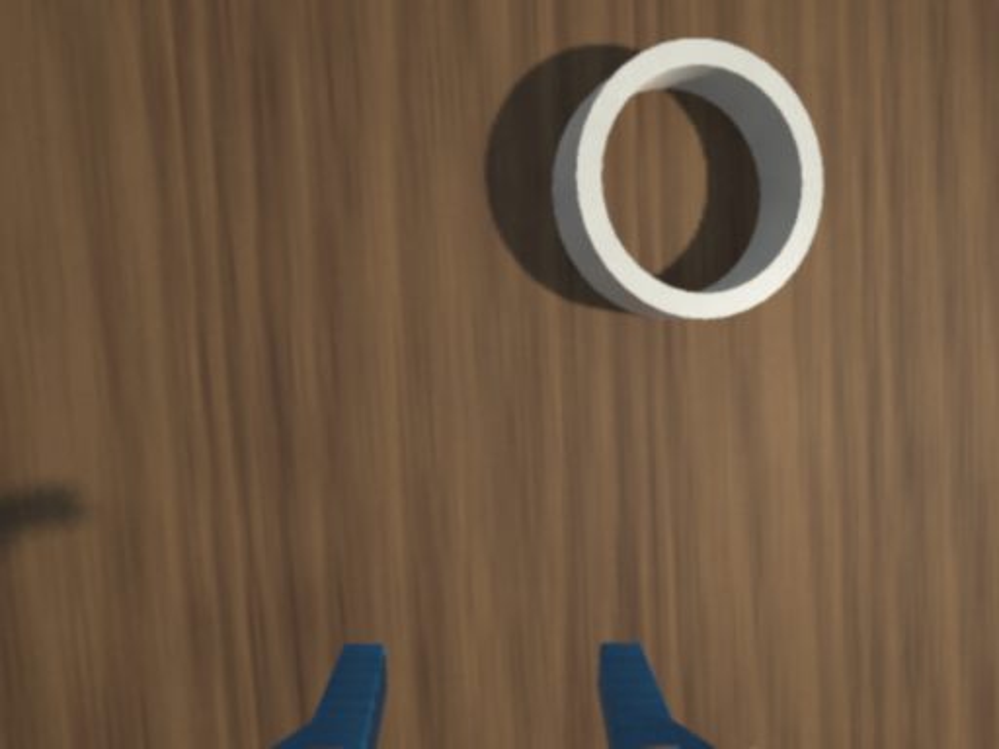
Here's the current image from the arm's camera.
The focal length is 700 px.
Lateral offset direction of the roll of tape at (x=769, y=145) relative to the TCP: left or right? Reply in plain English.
Right, as far as I can tell.

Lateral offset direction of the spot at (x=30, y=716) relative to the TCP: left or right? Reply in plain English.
Left, as far as I can tell.

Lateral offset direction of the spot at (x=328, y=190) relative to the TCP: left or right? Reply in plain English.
Left, as far as I can tell.

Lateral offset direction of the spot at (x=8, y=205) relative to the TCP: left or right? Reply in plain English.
Left, as far as I can tell.

